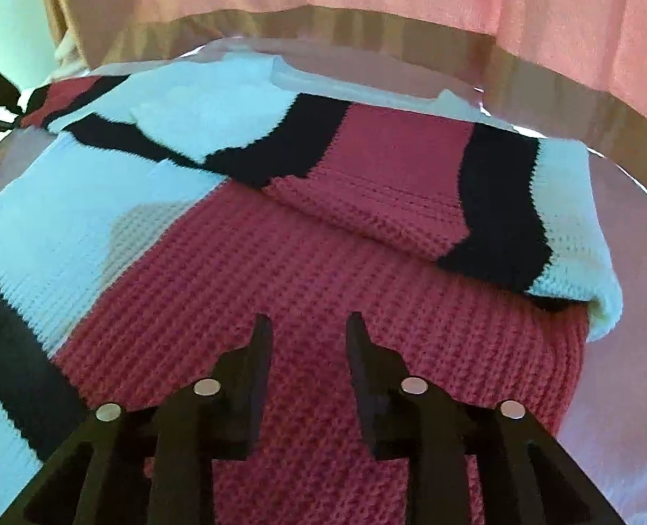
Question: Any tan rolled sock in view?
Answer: No.

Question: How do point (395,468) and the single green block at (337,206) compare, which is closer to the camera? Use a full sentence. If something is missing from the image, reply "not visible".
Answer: not visible

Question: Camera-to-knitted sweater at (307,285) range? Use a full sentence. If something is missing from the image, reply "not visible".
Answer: The distance between the lens and the knitted sweater at (307,285) is 5.9 inches.

